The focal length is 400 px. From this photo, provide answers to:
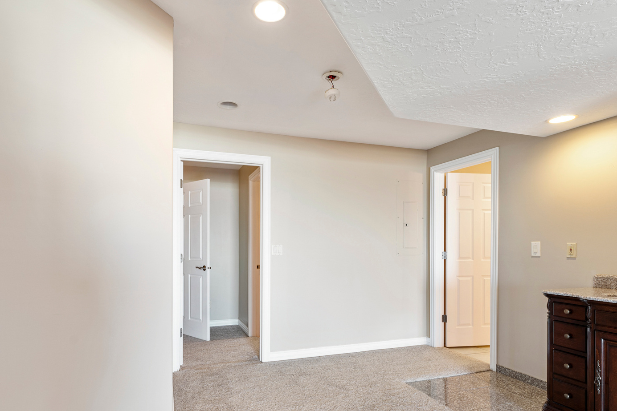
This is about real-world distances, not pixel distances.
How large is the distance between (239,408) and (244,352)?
1.45m

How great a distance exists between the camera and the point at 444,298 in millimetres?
4450

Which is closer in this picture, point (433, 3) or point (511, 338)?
point (433, 3)

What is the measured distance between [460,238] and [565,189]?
4.69 feet

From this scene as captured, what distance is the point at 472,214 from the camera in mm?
4550

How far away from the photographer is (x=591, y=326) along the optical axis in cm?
235

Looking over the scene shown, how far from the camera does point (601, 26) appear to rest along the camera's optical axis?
173cm

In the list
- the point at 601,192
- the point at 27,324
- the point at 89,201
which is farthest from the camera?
the point at 601,192

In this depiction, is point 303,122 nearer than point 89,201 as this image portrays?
No

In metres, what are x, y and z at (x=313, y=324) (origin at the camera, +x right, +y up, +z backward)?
(0.05, -1.21, -3.98)

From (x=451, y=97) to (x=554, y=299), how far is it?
1469 millimetres

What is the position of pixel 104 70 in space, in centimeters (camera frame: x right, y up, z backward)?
(-82, 54, -164)

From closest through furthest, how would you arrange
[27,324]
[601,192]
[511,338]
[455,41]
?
[27,324] → [455,41] → [601,192] → [511,338]

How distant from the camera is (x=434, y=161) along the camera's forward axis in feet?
15.0

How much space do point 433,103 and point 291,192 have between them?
5.71 feet

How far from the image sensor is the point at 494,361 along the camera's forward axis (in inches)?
143

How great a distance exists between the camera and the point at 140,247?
5.74ft

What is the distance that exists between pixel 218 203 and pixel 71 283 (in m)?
4.39

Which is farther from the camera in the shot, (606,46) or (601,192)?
(601,192)

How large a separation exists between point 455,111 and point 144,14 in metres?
1.95

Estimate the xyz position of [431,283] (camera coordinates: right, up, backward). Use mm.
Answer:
(1363, -881, -4461)

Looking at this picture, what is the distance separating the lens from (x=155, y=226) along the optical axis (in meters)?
1.84

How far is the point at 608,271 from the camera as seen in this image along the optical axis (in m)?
2.85
